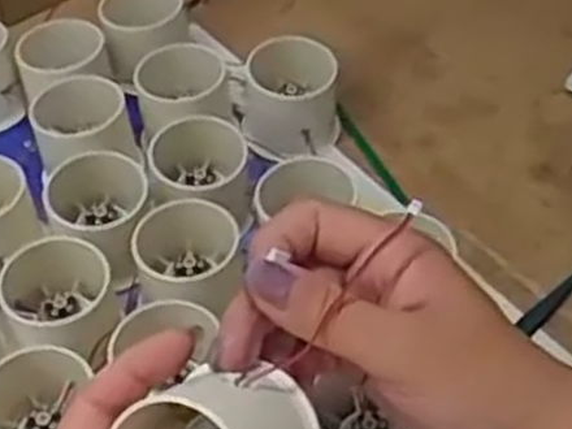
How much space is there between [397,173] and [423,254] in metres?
0.226

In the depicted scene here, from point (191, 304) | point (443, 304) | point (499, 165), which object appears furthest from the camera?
point (499, 165)

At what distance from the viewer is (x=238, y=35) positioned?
68.1cm

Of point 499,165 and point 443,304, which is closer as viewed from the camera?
point 443,304

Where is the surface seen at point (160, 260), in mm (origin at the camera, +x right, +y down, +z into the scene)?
(-64, 23, 527)

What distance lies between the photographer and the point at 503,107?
62.1 centimetres

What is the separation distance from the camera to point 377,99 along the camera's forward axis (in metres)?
0.622

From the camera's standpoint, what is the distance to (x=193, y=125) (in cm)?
55.0

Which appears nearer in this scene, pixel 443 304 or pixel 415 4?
pixel 443 304

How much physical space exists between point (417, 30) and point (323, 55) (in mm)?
115

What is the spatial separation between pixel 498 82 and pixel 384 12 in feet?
0.313

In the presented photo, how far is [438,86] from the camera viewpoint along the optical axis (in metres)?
0.636

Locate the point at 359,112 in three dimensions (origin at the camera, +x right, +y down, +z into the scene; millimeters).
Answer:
(44, -61, 612)

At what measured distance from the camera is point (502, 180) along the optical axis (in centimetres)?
57.8

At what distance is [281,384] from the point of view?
345 millimetres

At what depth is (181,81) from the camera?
1.928 feet

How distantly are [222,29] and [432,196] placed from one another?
0.671 feet

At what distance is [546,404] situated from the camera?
1.132 ft

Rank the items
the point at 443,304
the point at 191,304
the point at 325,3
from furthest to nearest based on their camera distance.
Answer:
the point at 325,3
the point at 191,304
the point at 443,304

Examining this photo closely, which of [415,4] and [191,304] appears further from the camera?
[415,4]

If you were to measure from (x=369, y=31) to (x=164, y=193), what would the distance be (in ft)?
0.680

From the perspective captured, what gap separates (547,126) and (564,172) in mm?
36

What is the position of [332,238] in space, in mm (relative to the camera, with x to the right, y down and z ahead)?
(16, 8, 359)
